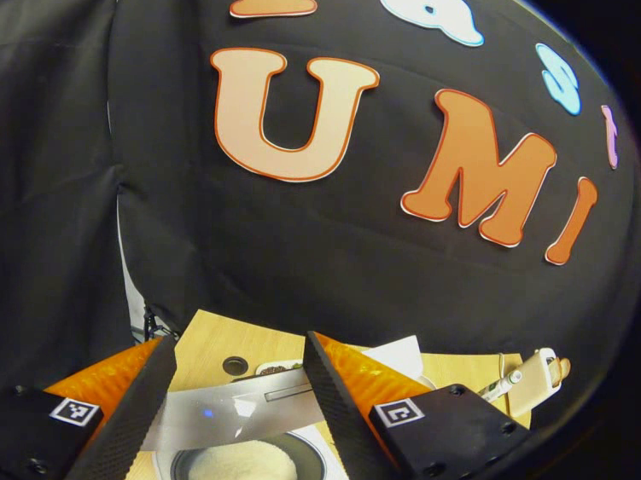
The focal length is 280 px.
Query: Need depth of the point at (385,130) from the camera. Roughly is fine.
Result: Close to 44 cm.
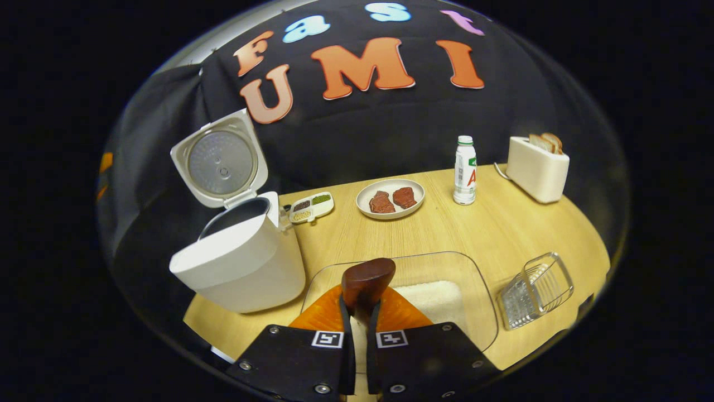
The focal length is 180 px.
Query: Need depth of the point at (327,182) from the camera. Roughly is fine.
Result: Close to 85 cm.
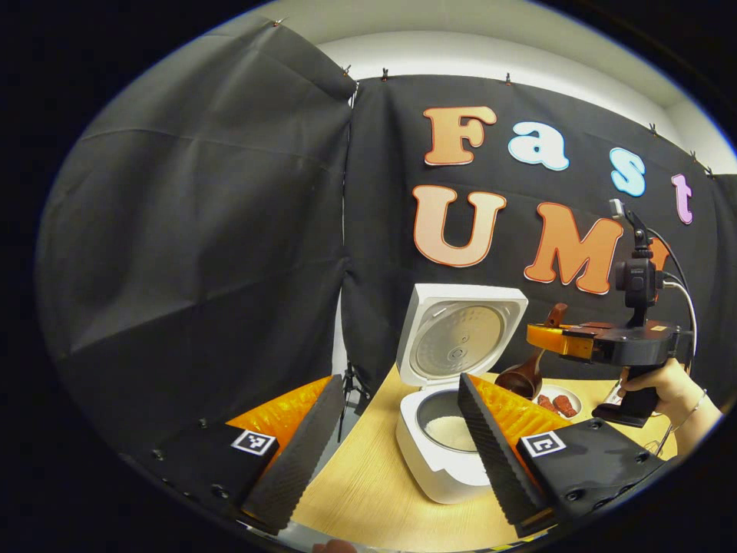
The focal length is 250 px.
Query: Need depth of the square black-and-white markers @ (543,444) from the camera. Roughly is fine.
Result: Close to 5 cm.
